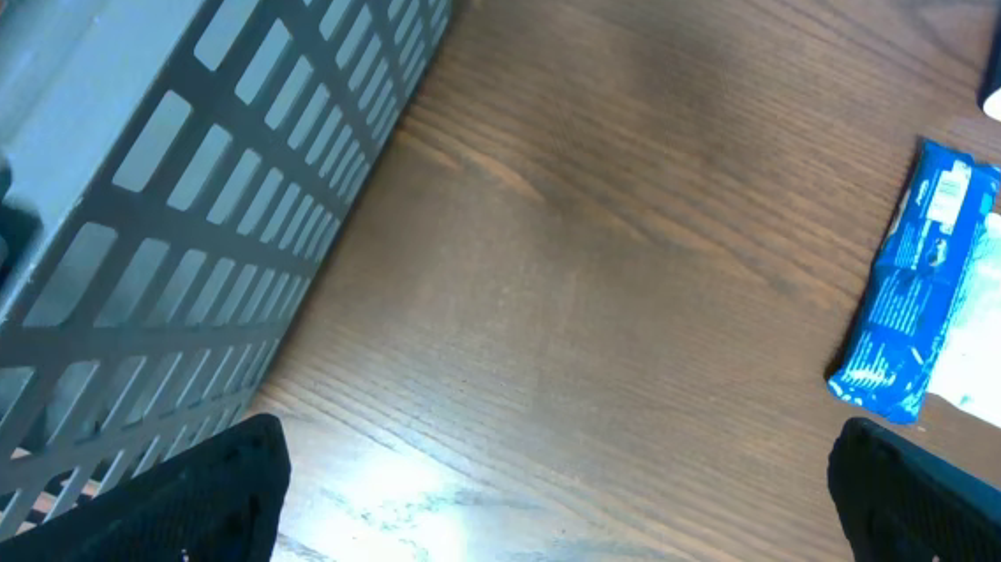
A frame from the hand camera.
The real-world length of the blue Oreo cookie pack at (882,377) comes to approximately 18.3cm.
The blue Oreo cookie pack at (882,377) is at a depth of 36.0cm.
